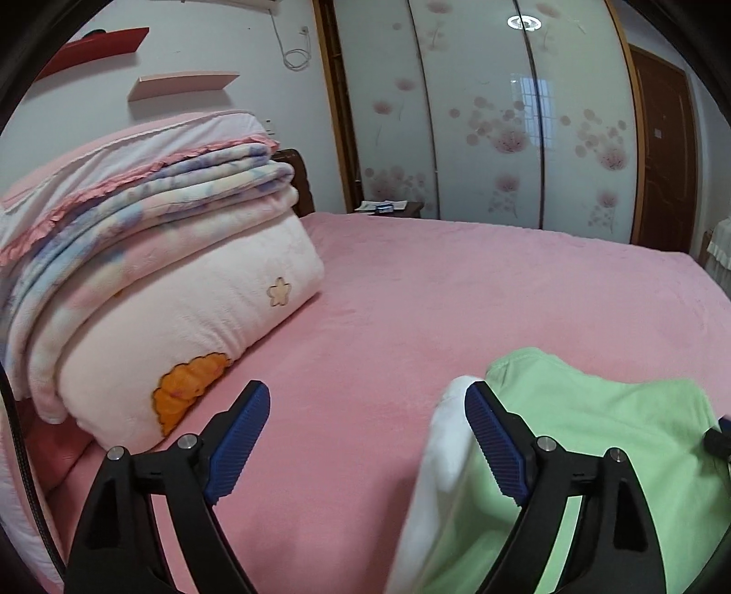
is the spot at (407, 313) nearer to camera compared to the folded blankets at (160, 274)
(A) No (B) Yes

(A) No

In this picture, how far from the camera is the spot at (311, 529)?
(A) 9.8 inches (B) 16.5 inches

(A) 9.8 inches

Estimate how far from the lens the spot at (309, 261) is.
(A) 24.3 inches (B) 56.3 inches (C) 37.0 inches (D) 16.0 inches

(A) 24.3 inches

At what distance from the camera does the spot at (161, 502) appear?
(A) 6.6 inches (B) 10.1 inches

(B) 10.1 inches

Straight-line distance, the spot at (161, 502) to the folded blankets at (160, 274)?
(A) 44.8 inches (B) 13.7 inches (C) 24.7 inches

(B) 13.7 inches

is the camera less than 91 inches away from the spot at (492, 188)
(A) No (B) Yes

(B) Yes

Please report the distance between the lens and the spot at (309, 359).
(A) 19.8 inches (B) 34.8 inches (C) 11.3 inches

(A) 19.8 inches

